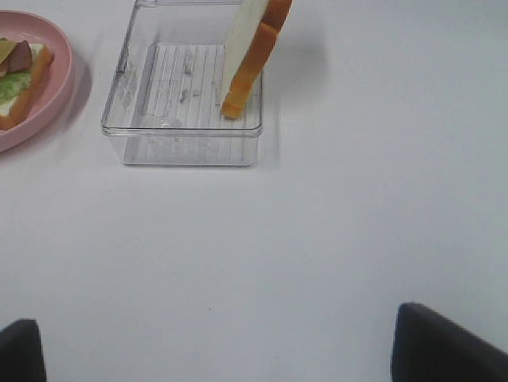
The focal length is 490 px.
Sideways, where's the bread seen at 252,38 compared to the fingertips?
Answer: right: 0.040 m
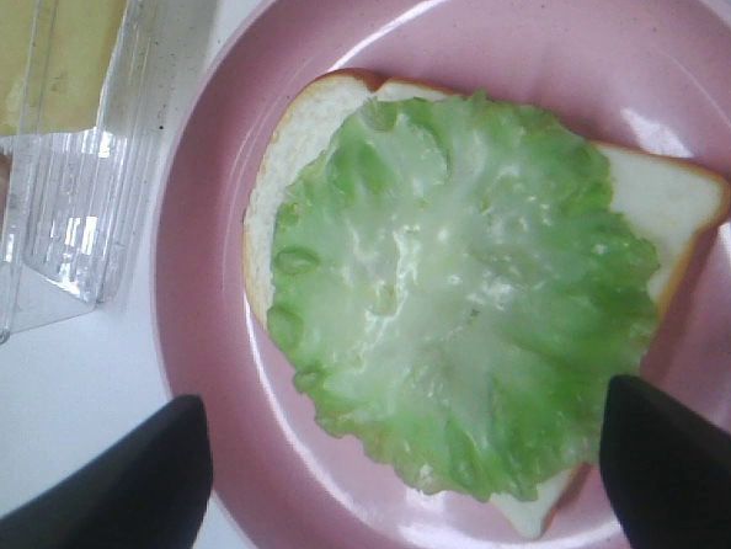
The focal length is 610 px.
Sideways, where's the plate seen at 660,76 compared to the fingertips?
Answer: right: 0.069 m
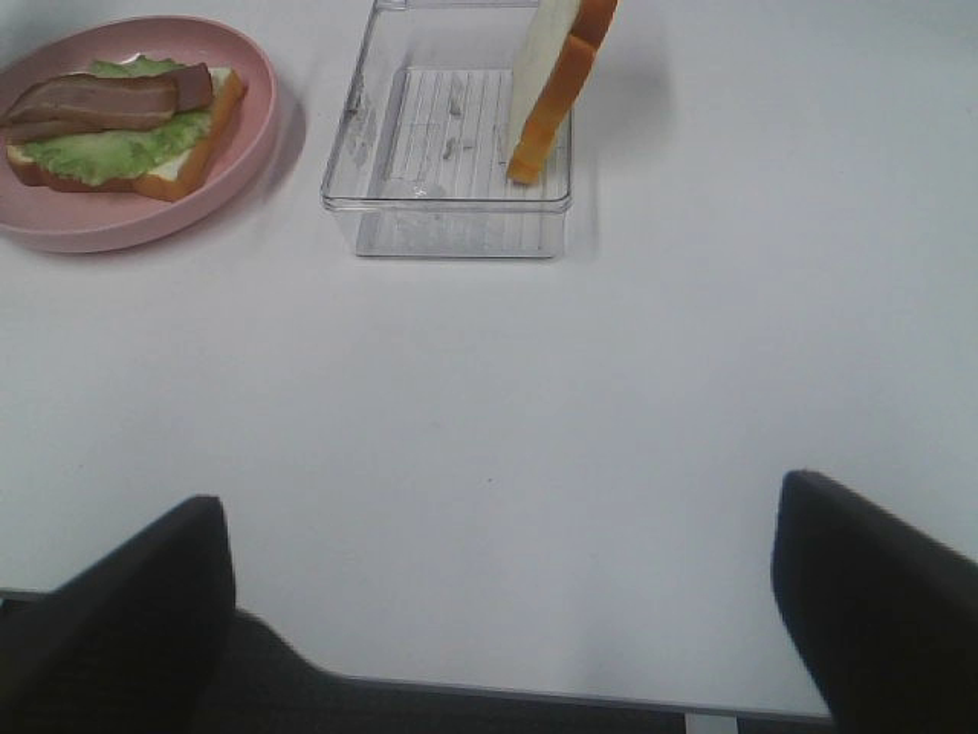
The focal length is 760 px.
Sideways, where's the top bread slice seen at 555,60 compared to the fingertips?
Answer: right: 0.040 m
